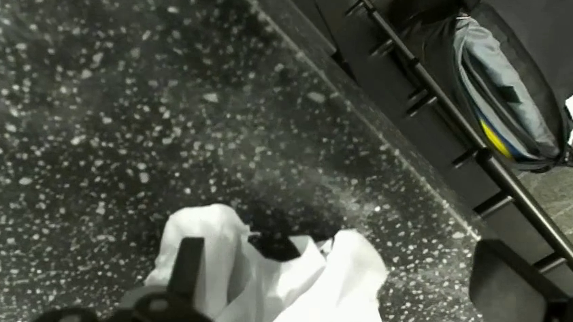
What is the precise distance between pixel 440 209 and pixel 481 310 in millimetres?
40

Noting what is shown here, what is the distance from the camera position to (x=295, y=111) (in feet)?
0.515

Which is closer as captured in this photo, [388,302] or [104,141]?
[104,141]

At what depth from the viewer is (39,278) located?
0.185 m

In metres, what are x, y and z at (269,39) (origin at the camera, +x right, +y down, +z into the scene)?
(-0.005, -0.034, 0.143)

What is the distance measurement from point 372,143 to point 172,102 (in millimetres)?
66

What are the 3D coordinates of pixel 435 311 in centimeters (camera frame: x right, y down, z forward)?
(6.4, 6.5, 21.8)

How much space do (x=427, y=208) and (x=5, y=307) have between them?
171mm

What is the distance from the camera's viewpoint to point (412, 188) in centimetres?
17.9

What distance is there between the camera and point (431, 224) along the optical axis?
0.189 m

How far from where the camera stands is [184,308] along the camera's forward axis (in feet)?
0.366

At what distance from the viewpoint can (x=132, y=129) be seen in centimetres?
15.4

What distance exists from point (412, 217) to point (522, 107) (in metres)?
0.870

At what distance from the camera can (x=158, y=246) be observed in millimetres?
182

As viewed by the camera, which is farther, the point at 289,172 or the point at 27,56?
the point at 289,172

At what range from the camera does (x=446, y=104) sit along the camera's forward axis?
44.8 cm

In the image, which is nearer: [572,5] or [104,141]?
[104,141]

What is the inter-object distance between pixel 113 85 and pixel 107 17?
20 millimetres

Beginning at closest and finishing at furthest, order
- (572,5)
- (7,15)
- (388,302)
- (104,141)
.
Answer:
1. (7,15)
2. (104,141)
3. (388,302)
4. (572,5)

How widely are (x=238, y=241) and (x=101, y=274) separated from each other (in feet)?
0.187

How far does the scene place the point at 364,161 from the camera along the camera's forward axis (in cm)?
17.0

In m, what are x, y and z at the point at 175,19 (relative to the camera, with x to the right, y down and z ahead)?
(-0.030, -0.039, 0.137)

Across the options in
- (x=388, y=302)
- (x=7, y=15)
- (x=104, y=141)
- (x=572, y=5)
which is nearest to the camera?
(x=7, y=15)
